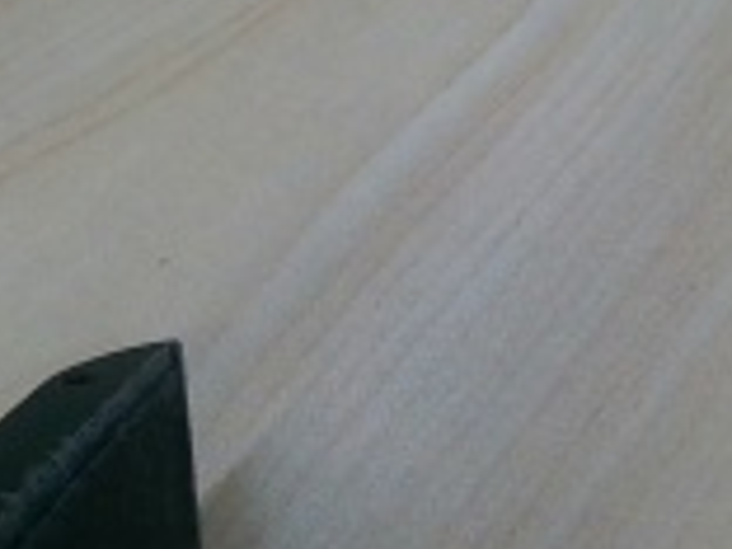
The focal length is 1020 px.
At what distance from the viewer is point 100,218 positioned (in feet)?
0.421

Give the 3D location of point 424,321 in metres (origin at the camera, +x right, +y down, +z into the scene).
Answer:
(0.007, 0.005, 0.116)

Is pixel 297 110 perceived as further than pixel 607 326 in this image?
Yes

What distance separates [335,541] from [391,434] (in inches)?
0.51

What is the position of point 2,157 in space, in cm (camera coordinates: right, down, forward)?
(-4.4, -1.4, 13.5)

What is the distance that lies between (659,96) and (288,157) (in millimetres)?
48

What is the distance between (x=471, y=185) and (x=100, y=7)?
0.059 meters

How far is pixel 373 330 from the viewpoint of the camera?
116 millimetres

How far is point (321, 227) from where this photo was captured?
124mm

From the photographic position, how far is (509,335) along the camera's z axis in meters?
0.113

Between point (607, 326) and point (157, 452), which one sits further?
point (607, 326)

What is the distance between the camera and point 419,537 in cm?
10.3

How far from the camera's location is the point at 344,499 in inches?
4.16

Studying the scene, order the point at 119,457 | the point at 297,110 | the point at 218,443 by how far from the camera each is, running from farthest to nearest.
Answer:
the point at 297,110
the point at 218,443
the point at 119,457

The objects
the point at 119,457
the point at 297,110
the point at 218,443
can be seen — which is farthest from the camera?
the point at 297,110

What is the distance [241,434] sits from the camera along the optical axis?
11.1cm

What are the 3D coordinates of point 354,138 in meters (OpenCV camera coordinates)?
(-0.001, -0.017, 0.131)

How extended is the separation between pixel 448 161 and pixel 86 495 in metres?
0.068

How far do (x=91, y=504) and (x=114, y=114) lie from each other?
7.4 centimetres

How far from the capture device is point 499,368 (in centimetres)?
11.1

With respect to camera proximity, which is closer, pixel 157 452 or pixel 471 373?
pixel 157 452

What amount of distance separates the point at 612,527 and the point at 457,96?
0.195 ft

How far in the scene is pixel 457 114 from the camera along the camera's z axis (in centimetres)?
13.1
